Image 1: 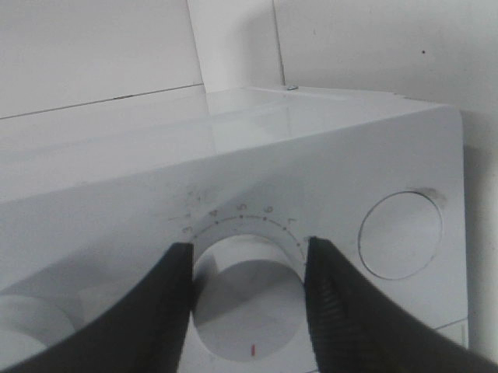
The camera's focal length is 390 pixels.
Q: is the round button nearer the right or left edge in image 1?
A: right
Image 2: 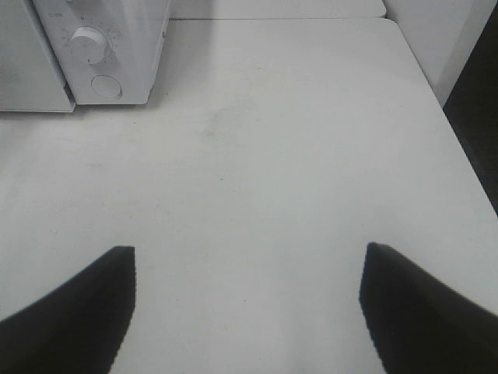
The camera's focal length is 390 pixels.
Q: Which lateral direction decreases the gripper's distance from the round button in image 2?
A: left
